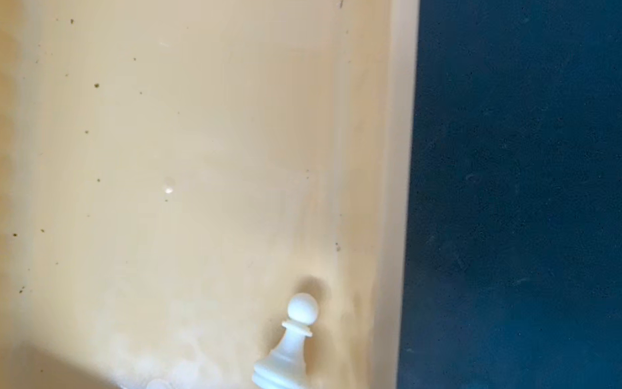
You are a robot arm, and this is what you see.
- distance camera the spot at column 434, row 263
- It's 0.172 metres away.
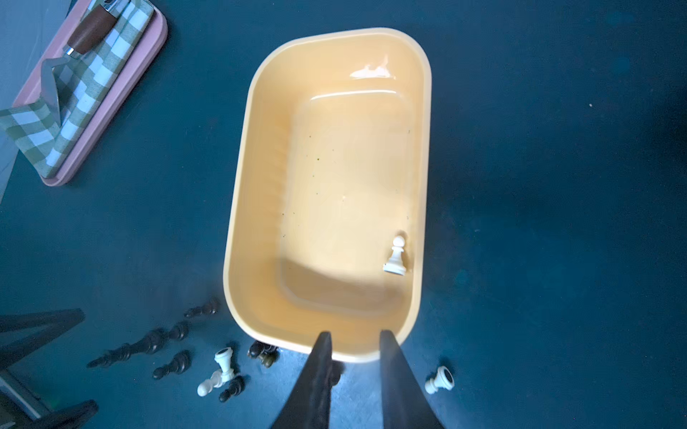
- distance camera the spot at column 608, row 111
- It's 0.210 metres away.
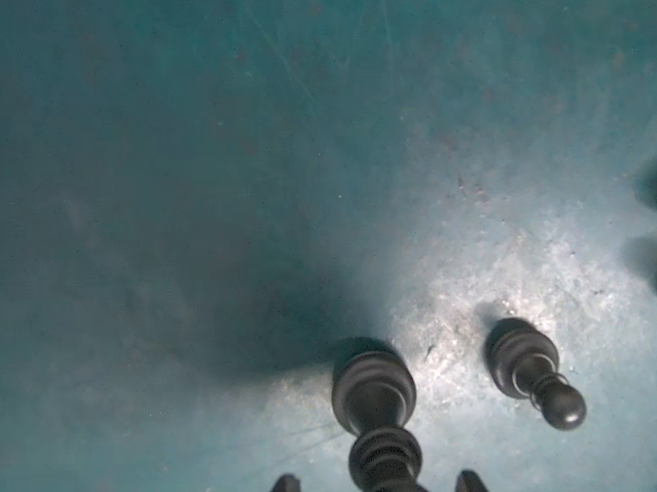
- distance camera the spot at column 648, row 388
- It's 0.129 metres away.
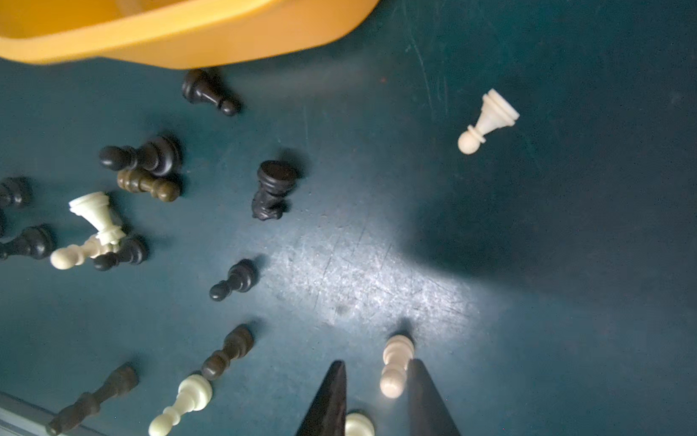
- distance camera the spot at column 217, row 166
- It's 0.164 metres away.
